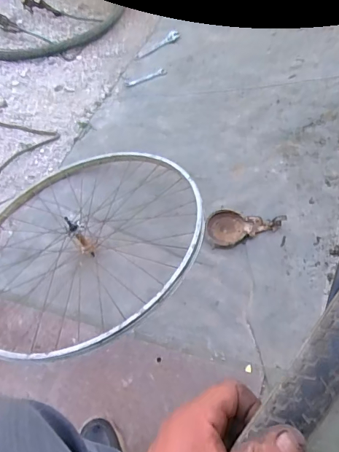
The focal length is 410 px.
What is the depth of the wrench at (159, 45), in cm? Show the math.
Edges: (138, 59), (178, 31)
Physical size across the line of sight ≈ 17.1 cm
Apparent size = sqrt((178 - 138)^2 + (59 - 31)^2) = 49 px
Distance from the camera = focal length * physical size / apparent size = 410 * 17.1 / 49 = 143.1 cm
